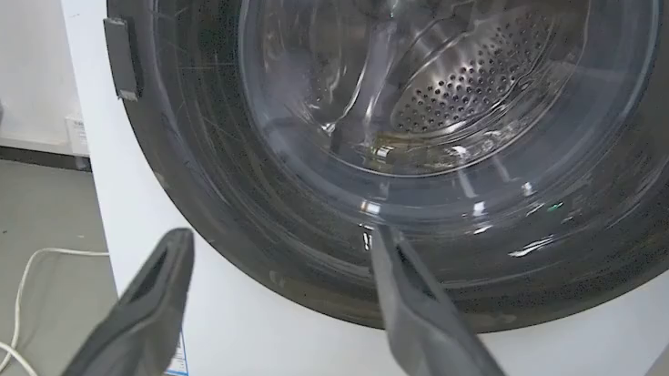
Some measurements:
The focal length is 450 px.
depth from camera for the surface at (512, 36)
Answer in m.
0.378 m
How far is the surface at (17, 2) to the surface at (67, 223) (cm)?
49.4 cm
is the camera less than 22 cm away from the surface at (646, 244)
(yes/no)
No
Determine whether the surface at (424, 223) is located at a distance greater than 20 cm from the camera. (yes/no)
Yes
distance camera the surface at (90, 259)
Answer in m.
0.823 m
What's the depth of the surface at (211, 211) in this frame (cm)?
39.6 cm
